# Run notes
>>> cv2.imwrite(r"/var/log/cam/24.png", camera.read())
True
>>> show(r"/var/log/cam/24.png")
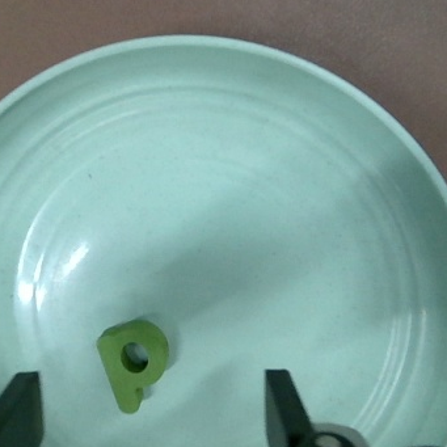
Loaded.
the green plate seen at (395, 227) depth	0.175 m
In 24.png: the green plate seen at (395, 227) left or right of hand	right
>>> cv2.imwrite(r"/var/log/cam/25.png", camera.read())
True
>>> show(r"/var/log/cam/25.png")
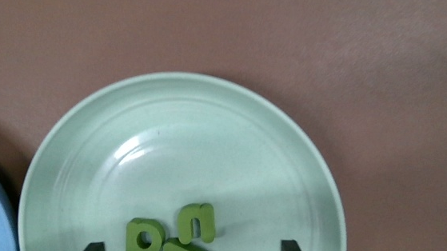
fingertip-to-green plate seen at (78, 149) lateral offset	left by 0.076 m
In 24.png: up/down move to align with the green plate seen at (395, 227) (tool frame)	up by 0.050 m
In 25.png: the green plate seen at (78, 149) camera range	0.196 m
